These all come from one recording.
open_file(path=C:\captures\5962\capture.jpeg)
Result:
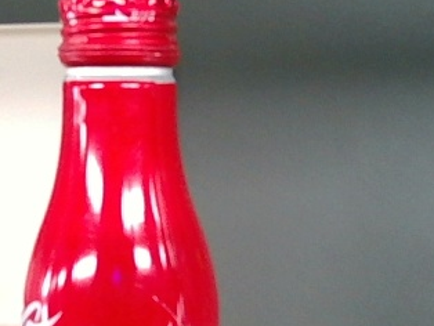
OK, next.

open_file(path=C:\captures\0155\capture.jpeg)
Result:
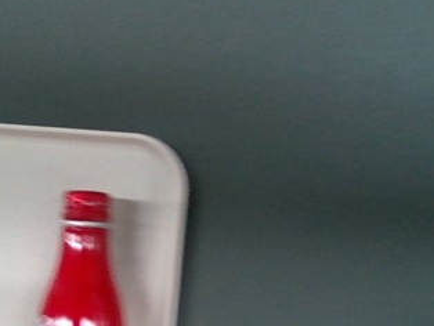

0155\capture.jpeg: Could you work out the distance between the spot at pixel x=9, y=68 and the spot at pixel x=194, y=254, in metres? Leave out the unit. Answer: 0.181
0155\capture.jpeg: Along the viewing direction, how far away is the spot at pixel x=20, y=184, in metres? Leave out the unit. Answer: 0.345
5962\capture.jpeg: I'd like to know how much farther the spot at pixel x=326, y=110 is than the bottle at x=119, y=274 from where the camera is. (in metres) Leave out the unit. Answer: 0.367
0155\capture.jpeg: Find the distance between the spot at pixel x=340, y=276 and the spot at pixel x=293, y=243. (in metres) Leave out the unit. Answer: 0.036
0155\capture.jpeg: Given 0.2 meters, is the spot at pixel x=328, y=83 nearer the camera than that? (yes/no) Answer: no
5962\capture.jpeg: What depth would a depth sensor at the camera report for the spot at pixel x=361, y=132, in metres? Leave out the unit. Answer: 0.471
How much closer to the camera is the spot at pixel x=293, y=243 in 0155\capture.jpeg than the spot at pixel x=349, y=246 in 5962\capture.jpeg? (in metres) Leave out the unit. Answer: 0.119
